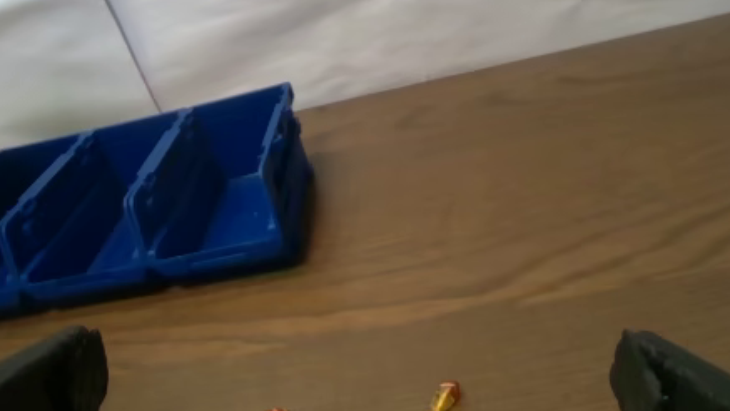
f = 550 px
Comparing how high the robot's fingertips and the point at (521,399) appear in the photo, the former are higher.
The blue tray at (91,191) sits 444 millimeters from the gripper's fingertips.
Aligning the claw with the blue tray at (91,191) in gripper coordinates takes 244 millimeters left and 172 millimeters down.
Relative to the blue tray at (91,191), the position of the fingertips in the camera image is lower.
